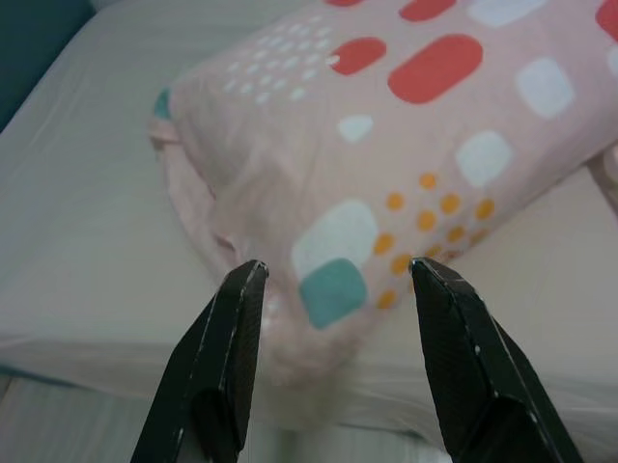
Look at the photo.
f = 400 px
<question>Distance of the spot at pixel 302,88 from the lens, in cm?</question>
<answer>33.0 centimetres</answer>
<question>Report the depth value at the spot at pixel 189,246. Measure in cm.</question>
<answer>45.3 centimetres</answer>
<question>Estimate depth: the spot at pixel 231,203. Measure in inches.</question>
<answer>13.6 inches</answer>
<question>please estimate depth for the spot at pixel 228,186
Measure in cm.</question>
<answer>34.9 centimetres</answer>
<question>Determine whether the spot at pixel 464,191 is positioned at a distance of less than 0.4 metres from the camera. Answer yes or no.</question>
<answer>yes</answer>
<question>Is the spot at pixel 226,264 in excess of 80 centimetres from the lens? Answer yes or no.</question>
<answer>no</answer>
